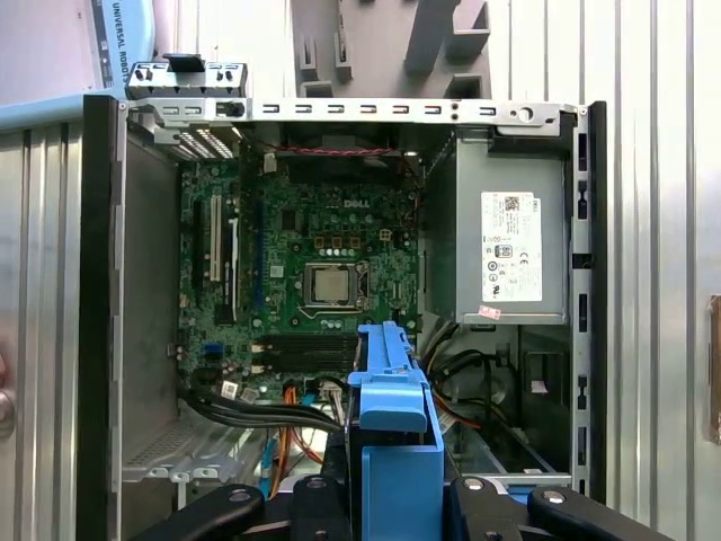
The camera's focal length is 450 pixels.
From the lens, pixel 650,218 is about 19 inches away.
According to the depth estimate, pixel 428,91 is 19 inches from the camera.
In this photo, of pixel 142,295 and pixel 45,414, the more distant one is pixel 45,414.
